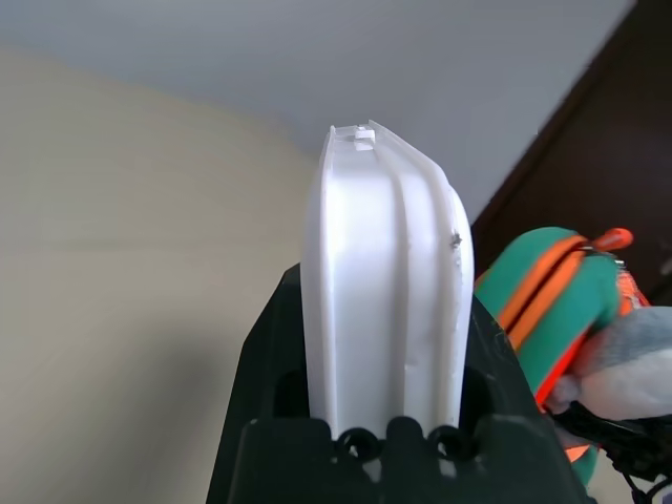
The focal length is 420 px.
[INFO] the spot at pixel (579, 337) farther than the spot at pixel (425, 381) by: 20 cm
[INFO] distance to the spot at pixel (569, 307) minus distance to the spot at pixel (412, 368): 20 cm
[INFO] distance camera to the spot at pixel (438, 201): 8 cm
